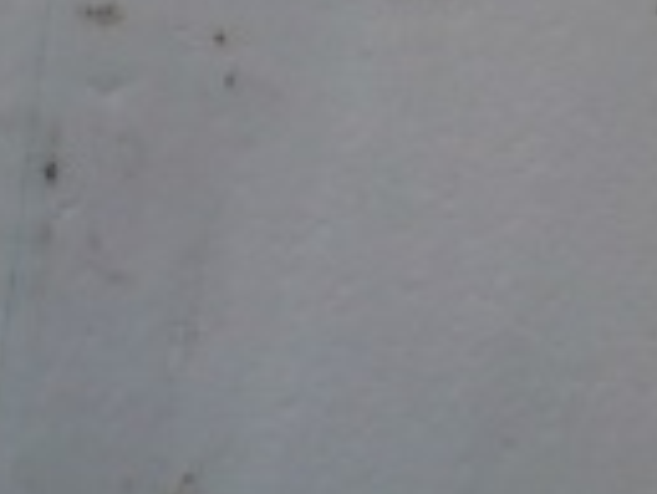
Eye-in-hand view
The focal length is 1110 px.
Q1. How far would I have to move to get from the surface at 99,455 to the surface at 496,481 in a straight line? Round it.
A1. 8 cm

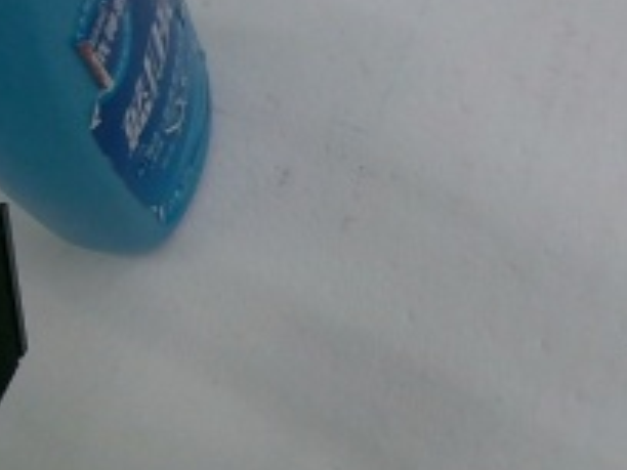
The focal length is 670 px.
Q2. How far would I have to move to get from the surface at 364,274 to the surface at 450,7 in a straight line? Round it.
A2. 11 cm

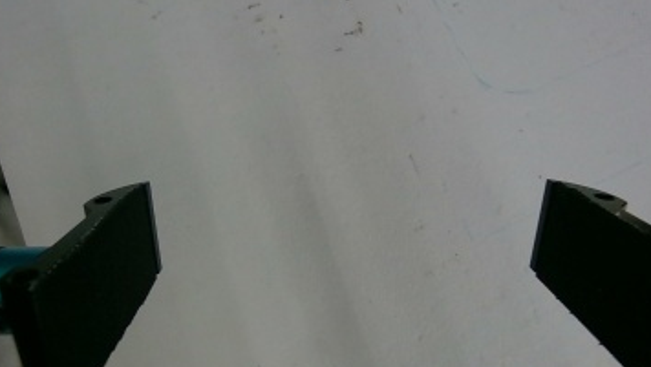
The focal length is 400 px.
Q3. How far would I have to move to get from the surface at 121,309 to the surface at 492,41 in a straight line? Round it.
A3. 28 cm

